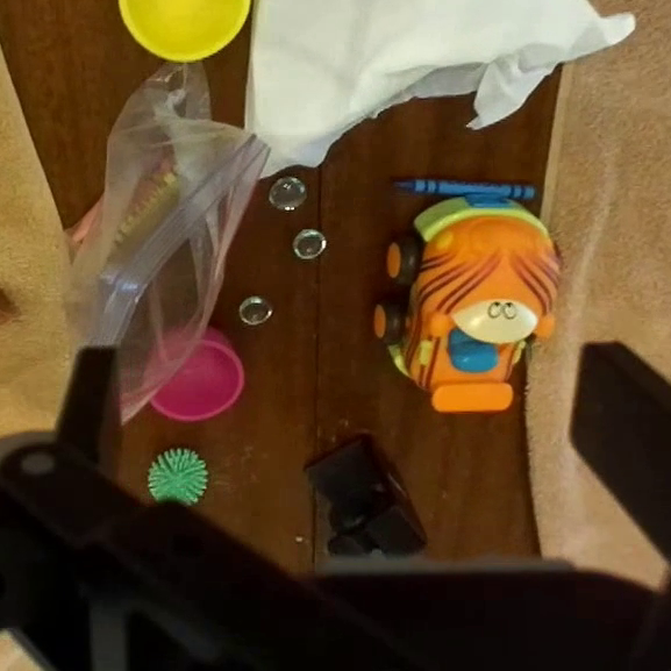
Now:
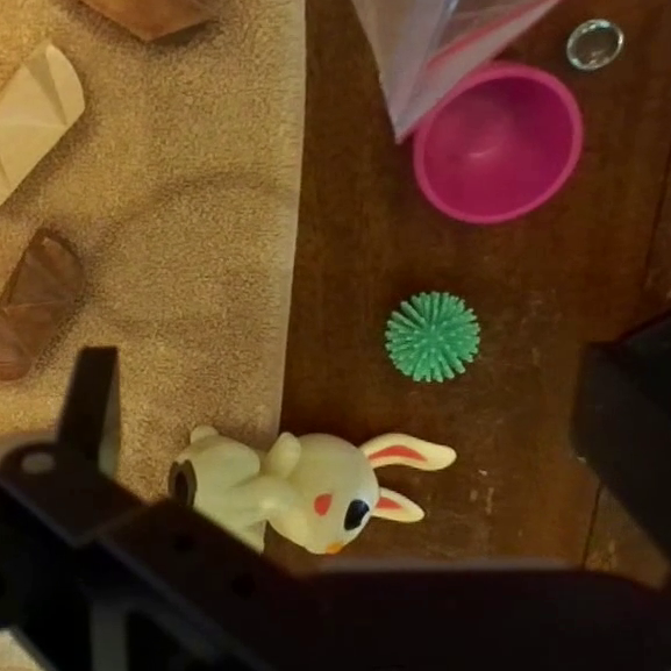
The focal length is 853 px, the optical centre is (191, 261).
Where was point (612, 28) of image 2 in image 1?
[263, 303]
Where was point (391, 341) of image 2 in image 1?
[151, 482]
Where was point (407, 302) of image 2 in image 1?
[161, 456]
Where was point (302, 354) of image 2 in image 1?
hidden
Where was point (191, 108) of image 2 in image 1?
[6, 354]
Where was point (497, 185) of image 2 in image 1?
[202, 394]
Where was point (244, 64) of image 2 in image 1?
[38, 330]
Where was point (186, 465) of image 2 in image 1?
hidden
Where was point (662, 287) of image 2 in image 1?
[327, 436]
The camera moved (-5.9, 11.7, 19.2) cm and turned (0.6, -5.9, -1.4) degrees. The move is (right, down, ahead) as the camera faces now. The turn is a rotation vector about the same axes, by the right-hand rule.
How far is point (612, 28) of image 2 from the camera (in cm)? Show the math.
Same point in image 1: (263, 303)
Lens distortion: small
Corrected for the turn = (263, 303) rotated by (-0.6, 5.9, 1.4) degrees = (351, 315)
Disparity in y = 315 - 28 = 287 px
Pixels from centre = 315 - 261 = 54 px
Depth = (focal length * move down - pixels from centre * move ahead) / disparity = (853 * 11.7 - 54 * 19.2) / 287 = (9980.1 - 1036.8) / 287 = 8943.3 / 287 = 31.2 cm
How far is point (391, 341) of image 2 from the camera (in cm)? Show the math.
Same point in image 1: (151, 482)
Lens distortion: small
Corrected for the turn = (151, 482) rotated by (-0.6, 5.9, 1.4) degrees = (233, 492)
Disparity in x = 233 - 391 = -158 px
Pixels from centre = 233 - 191 = 42 px
Depth = (focal length * move right - pixels from centre * move ahead) / disparity = (853 * (-5.9) - 42 * 19.2) / (-158) = (-5032.7 - 806.4) / (-158) = -5839.1 / (-158) = 37.0 cm
